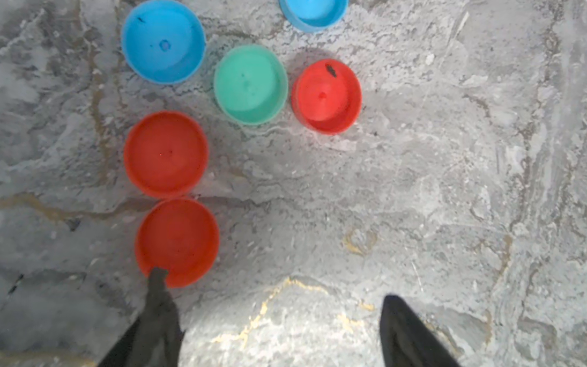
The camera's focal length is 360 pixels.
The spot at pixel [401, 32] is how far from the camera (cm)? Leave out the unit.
14.7
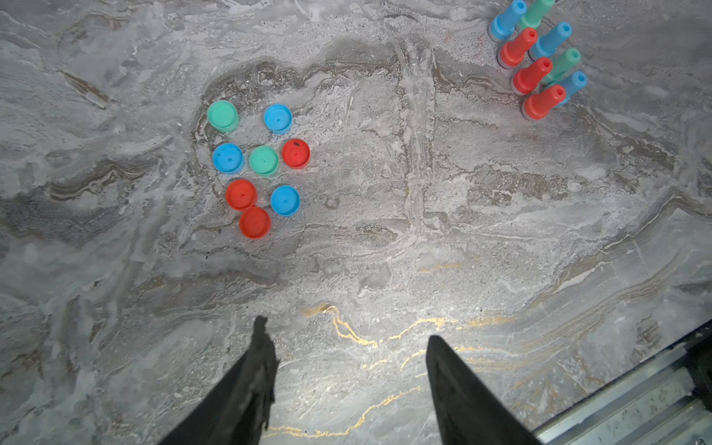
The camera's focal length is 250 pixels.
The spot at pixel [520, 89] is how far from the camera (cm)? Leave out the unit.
27.8
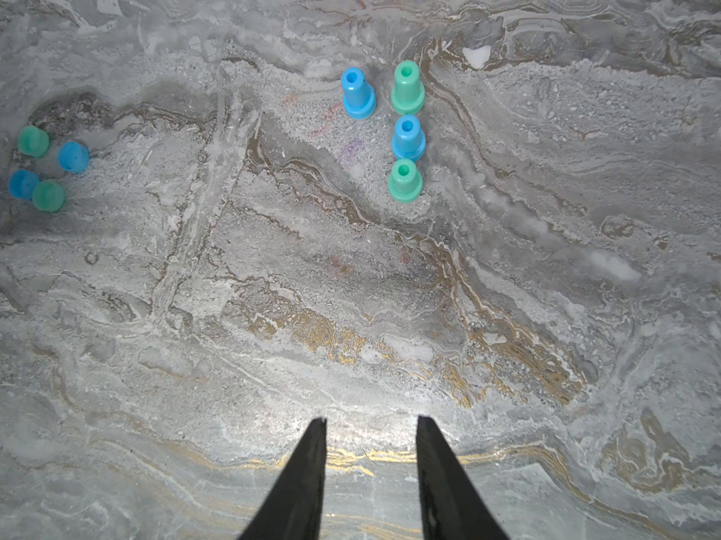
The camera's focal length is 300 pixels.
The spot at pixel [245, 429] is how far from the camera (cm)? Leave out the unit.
25.1
